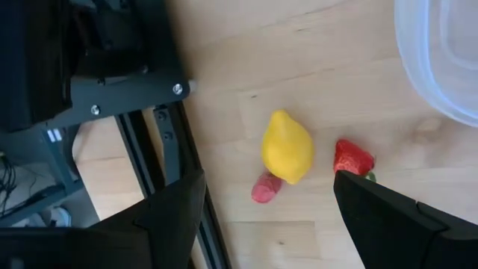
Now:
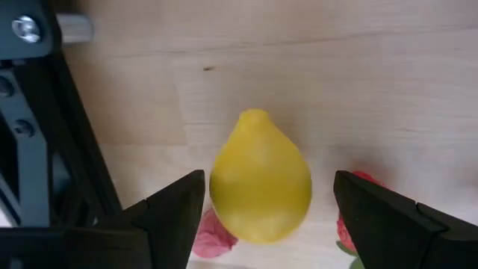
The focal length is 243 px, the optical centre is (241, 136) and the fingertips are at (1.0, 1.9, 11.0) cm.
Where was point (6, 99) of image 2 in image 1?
[162, 121]
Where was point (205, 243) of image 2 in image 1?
[261, 190]
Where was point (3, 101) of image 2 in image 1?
[160, 123]
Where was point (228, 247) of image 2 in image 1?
[274, 192]
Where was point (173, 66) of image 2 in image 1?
[237, 97]
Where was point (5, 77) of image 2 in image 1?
[163, 111]
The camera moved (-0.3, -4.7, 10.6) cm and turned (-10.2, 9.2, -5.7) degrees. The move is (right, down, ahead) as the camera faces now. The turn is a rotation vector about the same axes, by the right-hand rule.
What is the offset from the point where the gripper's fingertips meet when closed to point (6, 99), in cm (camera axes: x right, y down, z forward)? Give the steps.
Same point in image 1: (162, 121)
Lens distortion: small
With the camera's turn undone = (162, 121) rotated by (10.2, -9.2, 5.7) degrees = (117, 63)
Disparity in x = 117 - 6 = 111 px
Pixels from centre = 117 - 241 = -124 px
Depth = (focal length × move right - pixels from centre × move ahead) / disparity = (243 × (-0.3) - (-124) × 10.6) / 111 = (-72.9 - (-1314.4)) / 111 = 1241.5 / 111 = 11.2 cm
Right of the camera ≈ -11.0 cm
Down from the camera ≈ -1.7 cm
Offset = (right, down, depth) - fingertips = (-11.0, -1.7, 11.2) - (1.0, 1.9, 11.0) = (-12.0, -3.6, 0.2) cm
Between the fingers? no
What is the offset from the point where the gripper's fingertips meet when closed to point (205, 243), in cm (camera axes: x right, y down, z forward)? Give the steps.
Same point in image 1: (261, 190)
Lens distortion: small
With the camera's turn undone = (261, 190) rotated by (10.2, -9.2, 5.7) degrees = (219, 146)
Disparity in y = 146 - 243 = -97 px
Pixels from centre = 146 - 136 = 10 px
Depth = (focal length × move down - pixels from centre × move ahead) / disparity = (243 × (-4.7) - 10 × 10.6) / (-97) = (-1142.1 - 106) / (-97) = -1248.1 / (-97) = 12.9 cm
Right of the camera = (x - centre x) × depth / focal length = (205 - 241) × 12.9 / 243 = -1.9 cm
Down from the camera = (y - centre y) × depth / focal length = (243 - 136) × 12.9 / 243 = 5.7 cm
Offset = (right, down, depth) - fingertips = (-1.9, 5.7, 12.9) - (1.0, 1.9, 11.0) = (-2.9, 3.8, 1.9) cm
Between the fingers? no
